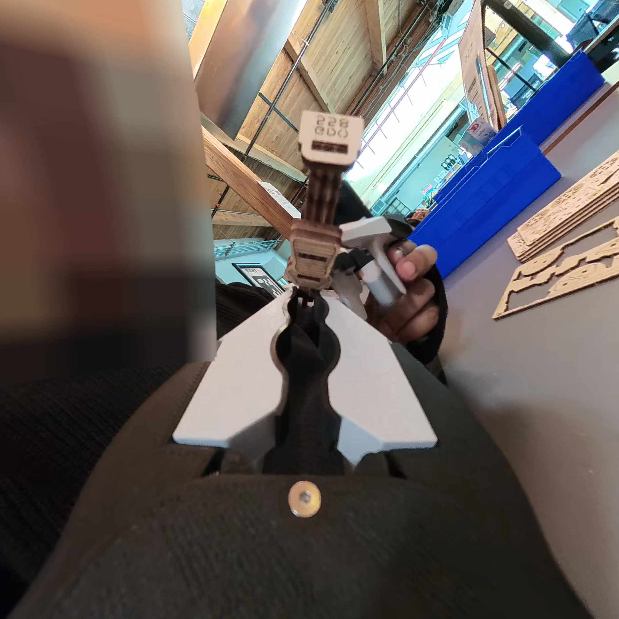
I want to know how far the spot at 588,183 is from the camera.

About 12.1 in

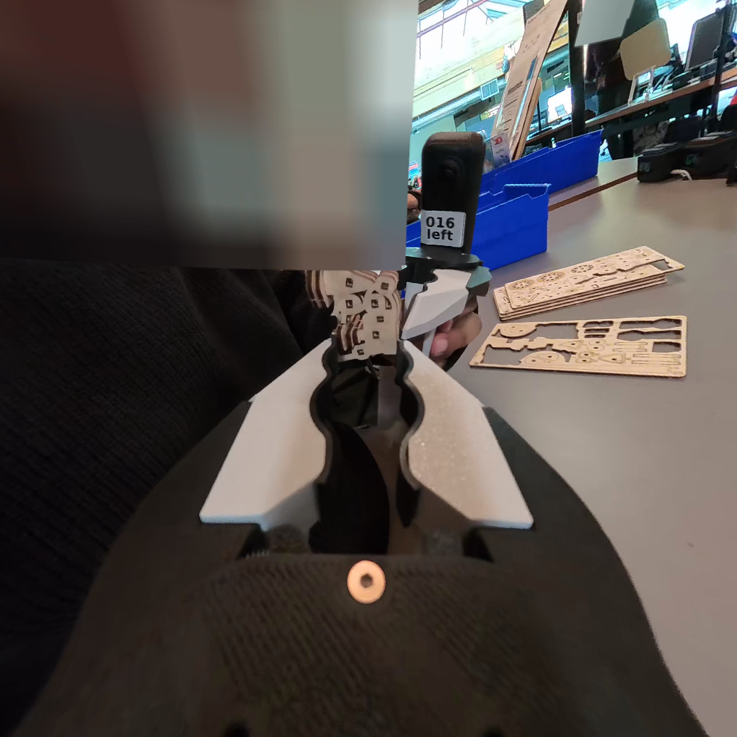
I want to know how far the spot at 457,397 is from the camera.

About 3.8 in

